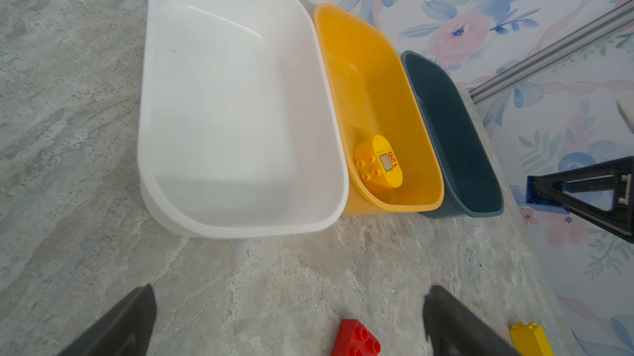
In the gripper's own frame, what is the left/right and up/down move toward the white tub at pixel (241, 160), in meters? 0.041m left, 0.046m down.
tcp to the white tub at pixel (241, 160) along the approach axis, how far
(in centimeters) 16.5cm.
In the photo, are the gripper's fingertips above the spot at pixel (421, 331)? Yes.
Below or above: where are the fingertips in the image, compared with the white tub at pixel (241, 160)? Below.
